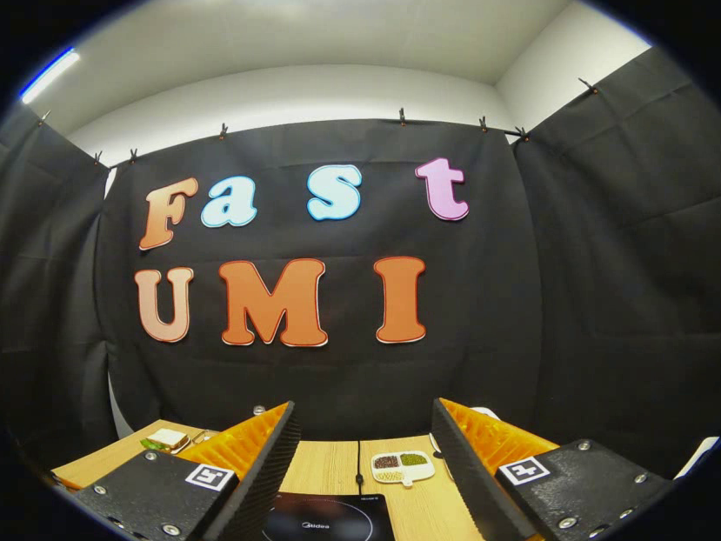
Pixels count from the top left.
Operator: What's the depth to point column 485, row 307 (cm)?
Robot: 86.9 centimeters, roughly.
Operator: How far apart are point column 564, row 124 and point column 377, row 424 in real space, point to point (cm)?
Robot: Roughly 147.5 centimeters in a straight line.
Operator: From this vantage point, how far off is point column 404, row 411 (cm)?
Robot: 80.0 centimeters.
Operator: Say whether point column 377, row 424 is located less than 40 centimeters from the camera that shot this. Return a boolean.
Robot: false
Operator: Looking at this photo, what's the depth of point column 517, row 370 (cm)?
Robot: I'd estimate 80.8 centimeters.
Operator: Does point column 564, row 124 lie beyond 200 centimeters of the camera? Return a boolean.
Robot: false
